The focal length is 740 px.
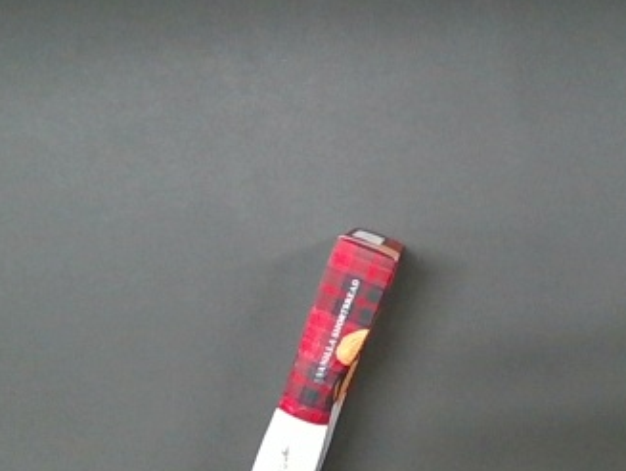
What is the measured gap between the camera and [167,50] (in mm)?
573

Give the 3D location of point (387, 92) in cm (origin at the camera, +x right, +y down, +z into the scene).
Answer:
(5.6, -10.5, 55.4)

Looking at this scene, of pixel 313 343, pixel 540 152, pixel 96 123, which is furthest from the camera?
pixel 96 123

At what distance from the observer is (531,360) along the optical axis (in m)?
0.55

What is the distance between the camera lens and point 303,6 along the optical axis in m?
0.56

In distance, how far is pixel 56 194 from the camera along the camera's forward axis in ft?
1.94

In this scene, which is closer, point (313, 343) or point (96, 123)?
point (313, 343)

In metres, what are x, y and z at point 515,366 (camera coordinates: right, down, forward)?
(0.155, 0.100, 0.551)

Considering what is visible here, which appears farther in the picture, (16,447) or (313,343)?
(16,447)

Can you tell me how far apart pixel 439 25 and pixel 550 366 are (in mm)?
268

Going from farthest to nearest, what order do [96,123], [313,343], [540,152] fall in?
1. [96,123]
2. [540,152]
3. [313,343]

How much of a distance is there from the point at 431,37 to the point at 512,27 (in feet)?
0.19

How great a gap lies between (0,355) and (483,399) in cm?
37.8

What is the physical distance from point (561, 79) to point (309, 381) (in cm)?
28.5

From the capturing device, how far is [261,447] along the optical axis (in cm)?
52.1

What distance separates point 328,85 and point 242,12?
3.26 inches

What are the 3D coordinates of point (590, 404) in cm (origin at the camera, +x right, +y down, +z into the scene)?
(21.3, 13.0, 54.5)

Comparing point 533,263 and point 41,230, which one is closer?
point 533,263

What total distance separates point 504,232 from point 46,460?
0.40 metres

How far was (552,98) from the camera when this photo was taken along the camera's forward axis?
537 millimetres

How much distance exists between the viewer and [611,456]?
545mm

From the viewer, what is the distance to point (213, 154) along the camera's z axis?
57.3 cm

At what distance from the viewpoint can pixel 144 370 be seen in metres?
0.59
